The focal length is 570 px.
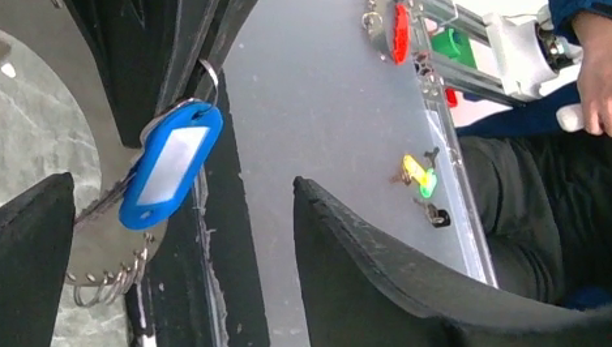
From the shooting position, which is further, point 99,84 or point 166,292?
point 166,292

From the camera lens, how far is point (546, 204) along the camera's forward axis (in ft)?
3.445

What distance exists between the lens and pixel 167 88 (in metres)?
0.136

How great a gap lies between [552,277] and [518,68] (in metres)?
0.354

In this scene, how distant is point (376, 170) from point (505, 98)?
1.575 feet

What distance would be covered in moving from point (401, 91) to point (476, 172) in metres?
0.291

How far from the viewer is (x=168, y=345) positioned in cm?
38.7

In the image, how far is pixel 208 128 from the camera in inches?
6.05

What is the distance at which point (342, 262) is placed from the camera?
0.098 metres

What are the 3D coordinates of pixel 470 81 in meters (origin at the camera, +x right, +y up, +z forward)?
(0.250, 0.145, 0.922)

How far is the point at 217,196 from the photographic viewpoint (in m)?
0.450

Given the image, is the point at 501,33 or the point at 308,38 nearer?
the point at 308,38

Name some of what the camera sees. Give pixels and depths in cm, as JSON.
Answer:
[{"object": "blue-tagged key", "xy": [172, 163], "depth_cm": 15.4}]

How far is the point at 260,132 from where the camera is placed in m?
0.516

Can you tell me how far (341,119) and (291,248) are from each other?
18.2 cm

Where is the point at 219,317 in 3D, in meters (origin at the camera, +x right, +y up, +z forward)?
(-0.065, -0.106, 0.422)

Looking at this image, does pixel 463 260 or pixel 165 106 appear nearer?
pixel 165 106

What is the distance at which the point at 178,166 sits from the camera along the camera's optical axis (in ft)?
0.513
